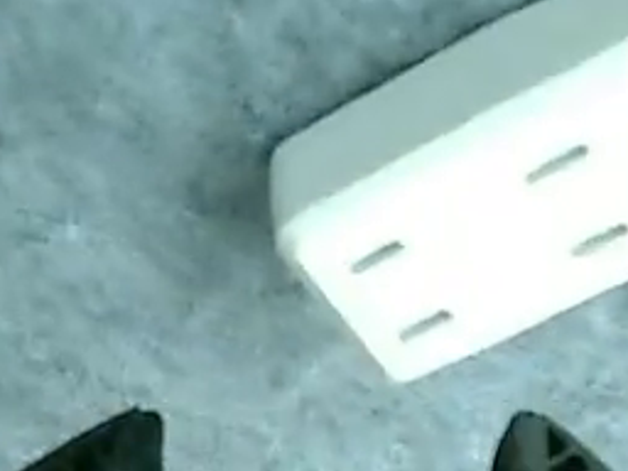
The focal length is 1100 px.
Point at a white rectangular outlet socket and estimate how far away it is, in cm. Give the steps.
Position in the image: (528, 172)
Edge pixels: (477, 30), (607, 291)
Size in pixels = sqrt((607 - 477)^2 + (291 - 30)^2) = 292 px
Real size ≈ 3.5 cm
Depth = focal length * real size / size in pixels = 1100 * 3.5 / 292 = 13.2 cm
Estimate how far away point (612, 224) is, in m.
0.13
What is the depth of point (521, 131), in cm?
12.1
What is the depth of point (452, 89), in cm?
12.8
